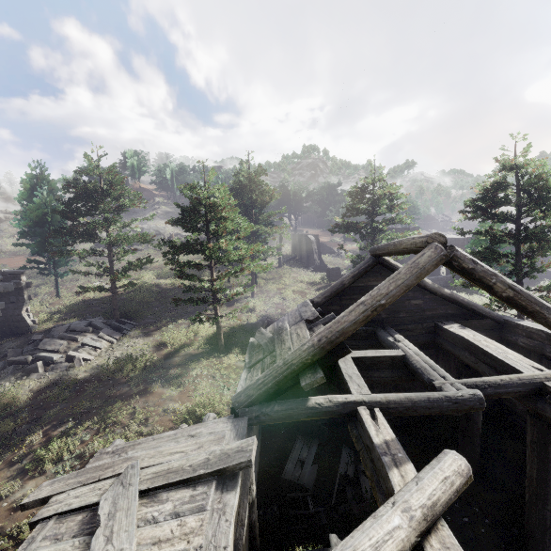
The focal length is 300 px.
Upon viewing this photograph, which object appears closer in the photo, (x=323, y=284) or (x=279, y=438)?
(x=279, y=438)

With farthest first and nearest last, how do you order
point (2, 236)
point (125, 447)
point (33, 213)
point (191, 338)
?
point (2, 236), point (33, 213), point (191, 338), point (125, 447)

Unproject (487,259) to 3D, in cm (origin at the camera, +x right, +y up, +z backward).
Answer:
(1059, 82, -1472)

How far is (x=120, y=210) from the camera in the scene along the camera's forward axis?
2001 cm

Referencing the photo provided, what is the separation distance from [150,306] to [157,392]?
11.9 meters

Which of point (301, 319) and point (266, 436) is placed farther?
point (266, 436)

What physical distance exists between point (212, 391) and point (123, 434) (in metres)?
3.64

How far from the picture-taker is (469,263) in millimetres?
5759

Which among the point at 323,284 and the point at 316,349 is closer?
the point at 316,349

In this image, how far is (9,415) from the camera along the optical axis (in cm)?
1301

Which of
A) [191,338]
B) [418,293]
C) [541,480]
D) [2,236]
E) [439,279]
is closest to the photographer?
[541,480]

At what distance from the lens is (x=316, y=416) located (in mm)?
5942

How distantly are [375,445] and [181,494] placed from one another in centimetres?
293

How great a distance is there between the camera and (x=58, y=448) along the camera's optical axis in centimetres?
1085

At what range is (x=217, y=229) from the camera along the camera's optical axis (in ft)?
49.9

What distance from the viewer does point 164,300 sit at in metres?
25.6

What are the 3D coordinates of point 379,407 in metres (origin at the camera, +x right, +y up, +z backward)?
(2.05, -2.59, -5.91)

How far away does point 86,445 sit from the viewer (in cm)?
1090

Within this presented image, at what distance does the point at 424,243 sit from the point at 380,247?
3490mm

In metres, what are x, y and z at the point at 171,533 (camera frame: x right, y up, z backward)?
(-1.22, -3.05, -3.66)

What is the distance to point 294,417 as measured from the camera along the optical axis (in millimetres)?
5922

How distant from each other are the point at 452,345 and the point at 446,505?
6891 mm

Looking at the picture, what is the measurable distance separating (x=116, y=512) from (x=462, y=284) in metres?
18.5
